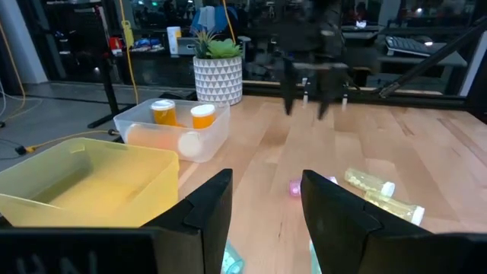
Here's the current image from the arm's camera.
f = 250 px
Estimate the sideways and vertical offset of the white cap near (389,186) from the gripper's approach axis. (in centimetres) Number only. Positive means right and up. 18.3, -11.6
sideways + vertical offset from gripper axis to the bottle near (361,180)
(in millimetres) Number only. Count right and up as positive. 158, -123
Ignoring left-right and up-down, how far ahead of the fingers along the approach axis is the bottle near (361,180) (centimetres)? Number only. 22.1
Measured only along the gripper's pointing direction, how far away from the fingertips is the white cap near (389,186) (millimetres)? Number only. 191
